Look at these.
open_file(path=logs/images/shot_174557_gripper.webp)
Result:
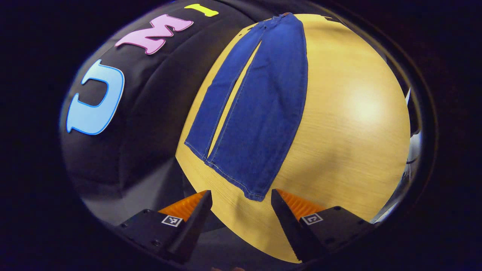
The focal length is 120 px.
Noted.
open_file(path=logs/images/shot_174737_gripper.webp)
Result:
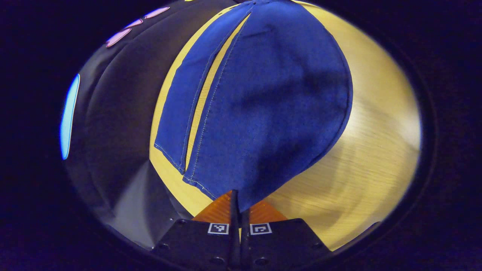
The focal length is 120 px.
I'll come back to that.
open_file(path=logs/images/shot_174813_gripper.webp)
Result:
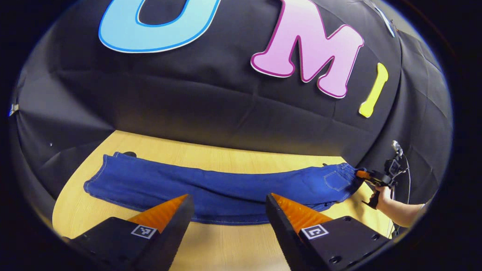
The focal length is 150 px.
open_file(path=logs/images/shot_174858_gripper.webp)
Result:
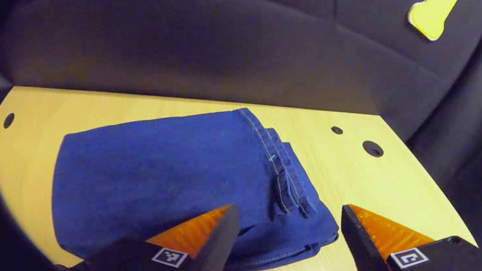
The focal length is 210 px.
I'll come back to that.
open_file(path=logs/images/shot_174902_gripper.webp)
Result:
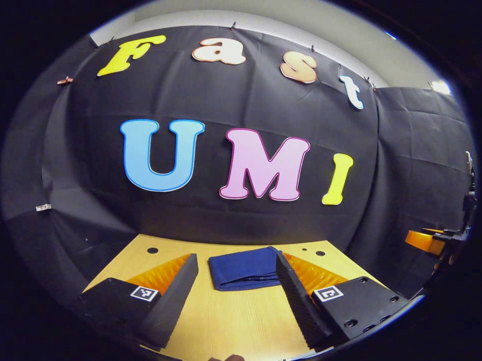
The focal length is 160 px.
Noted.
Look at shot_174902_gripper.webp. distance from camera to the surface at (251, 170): 65 centimetres
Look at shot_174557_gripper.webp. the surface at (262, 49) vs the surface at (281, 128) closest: the surface at (281, 128)
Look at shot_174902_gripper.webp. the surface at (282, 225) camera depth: 77 centimetres
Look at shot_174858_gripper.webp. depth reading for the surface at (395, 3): 19 centimetres
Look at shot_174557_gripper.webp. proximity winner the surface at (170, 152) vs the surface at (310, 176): the surface at (310, 176)
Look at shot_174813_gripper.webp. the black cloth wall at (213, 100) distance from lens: 39 centimetres
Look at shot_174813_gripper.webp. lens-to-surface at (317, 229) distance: 7 centimetres
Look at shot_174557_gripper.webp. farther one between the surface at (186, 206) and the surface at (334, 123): the surface at (334, 123)
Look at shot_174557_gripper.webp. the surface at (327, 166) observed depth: 13 centimetres
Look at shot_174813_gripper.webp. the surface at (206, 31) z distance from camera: 24 centimetres
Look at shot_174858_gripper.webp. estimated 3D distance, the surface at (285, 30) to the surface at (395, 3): 19 centimetres
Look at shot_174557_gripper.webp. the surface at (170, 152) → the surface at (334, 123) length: 62 centimetres
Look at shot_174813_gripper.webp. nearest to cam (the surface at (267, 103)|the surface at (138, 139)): the surface at (267, 103)
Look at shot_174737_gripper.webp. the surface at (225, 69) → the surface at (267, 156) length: 16 centimetres
